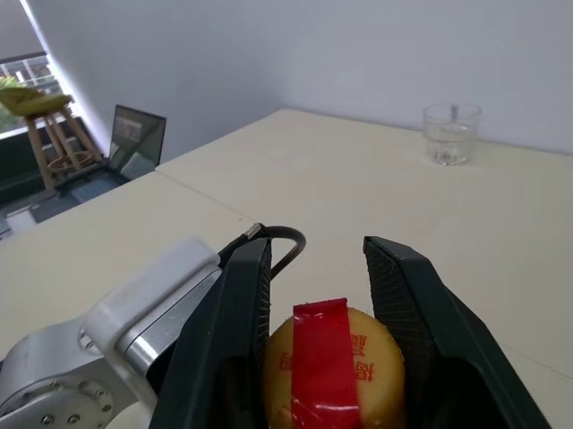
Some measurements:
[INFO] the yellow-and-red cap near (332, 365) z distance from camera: 2.8 inches.
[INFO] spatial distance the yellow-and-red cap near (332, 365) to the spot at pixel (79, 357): 5.6 inches.
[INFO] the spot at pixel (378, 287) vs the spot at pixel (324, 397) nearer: The spot at pixel (324, 397).
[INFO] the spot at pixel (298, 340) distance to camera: 2.9 inches.
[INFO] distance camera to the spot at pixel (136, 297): 5.3 inches.
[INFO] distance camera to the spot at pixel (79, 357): 6.4 inches.
